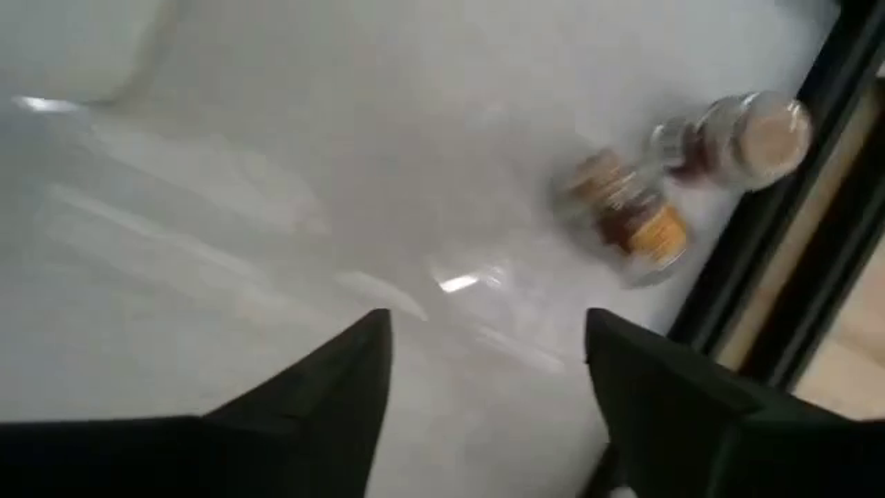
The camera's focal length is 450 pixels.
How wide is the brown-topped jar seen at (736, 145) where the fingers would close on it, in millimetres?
Approx. 42mm.
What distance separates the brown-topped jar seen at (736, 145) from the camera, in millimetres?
Approx. 197mm.
